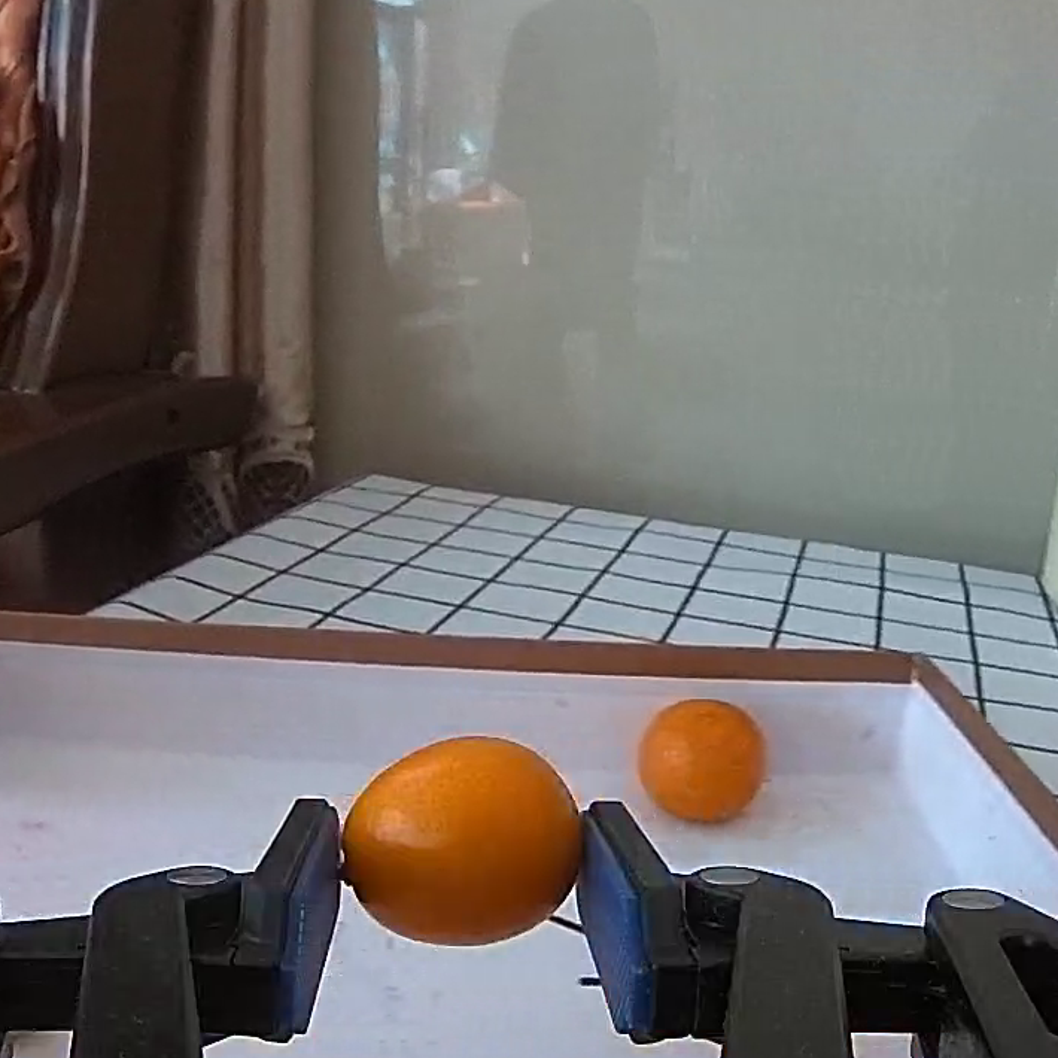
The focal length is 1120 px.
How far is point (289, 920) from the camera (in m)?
0.106
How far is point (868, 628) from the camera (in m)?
0.505
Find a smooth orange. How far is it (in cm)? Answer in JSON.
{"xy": [465, 832], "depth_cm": 13.6}
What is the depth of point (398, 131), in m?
0.699
